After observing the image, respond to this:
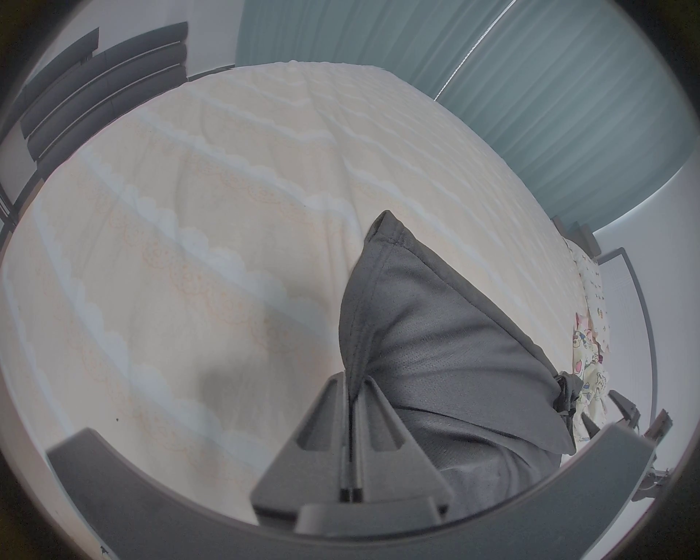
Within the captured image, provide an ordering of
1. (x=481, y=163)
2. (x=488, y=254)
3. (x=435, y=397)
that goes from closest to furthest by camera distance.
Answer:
1. (x=435, y=397)
2. (x=488, y=254)
3. (x=481, y=163)

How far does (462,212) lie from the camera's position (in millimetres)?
217

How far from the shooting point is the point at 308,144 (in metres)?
0.156

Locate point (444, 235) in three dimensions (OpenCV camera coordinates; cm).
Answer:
(9.7, -4.5, 17.8)

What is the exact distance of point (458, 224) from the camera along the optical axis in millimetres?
200

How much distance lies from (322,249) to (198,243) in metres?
0.077

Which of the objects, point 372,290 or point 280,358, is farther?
point 372,290

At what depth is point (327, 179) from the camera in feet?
0.473

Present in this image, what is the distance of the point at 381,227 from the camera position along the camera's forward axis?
0.141 meters

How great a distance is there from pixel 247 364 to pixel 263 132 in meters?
0.202

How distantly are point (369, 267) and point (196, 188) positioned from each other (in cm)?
13.7

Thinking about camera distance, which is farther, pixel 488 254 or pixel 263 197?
pixel 488 254

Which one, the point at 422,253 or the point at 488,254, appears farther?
the point at 488,254

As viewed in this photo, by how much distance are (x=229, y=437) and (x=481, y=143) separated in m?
1.091

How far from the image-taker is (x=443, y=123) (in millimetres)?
432

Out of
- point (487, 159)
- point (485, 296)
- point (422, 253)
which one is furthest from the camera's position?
point (487, 159)

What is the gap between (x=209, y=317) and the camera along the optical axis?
8.3cm

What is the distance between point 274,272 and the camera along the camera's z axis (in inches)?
4.08

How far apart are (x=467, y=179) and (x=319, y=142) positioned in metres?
0.270

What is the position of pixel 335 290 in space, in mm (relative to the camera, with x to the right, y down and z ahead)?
(-8, 7, 112)

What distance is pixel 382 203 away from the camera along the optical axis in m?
0.160

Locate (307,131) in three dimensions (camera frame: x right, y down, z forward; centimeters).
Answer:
(-4.3, -15.4, 16.4)

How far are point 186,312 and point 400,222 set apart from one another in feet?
0.534
